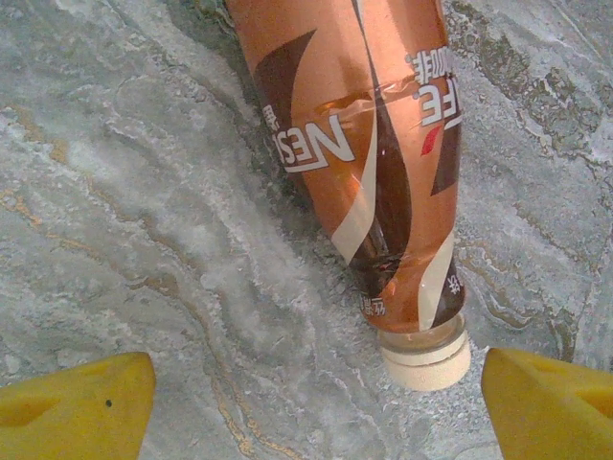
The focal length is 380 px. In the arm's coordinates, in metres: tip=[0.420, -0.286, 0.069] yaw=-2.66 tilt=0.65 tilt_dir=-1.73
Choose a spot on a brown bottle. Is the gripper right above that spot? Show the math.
Brown bottle: at (356, 83)
Going straight down, the gripper lands at: (261, 334)
Gap right in the picture ~ 0.007 m
Gap up in the picture ~ 0.071 m
Picture right, in the arm's axes = (cos(yaw), sin(yaw)) = (cos(-2.66), sin(-2.66)) = (-0.886, -0.463)
Picture up, in the arm's axes = (-sin(yaw), cos(yaw)) = (0.463, -0.886)
Move = gap right * picture right + gap up * picture up = 0.007 * (-0.886, -0.463) + 0.071 * (0.463, -0.886) = (0.027, -0.066) m
New position = tip + move = (0.420, -0.286) + (0.027, -0.066) = (0.447, -0.352) m
Length of the move = sqrt(0.027**2 + (-0.066)**2) = 0.071 m
Lined up (within 0.02 m)? 0.071 >= 0.02, so no
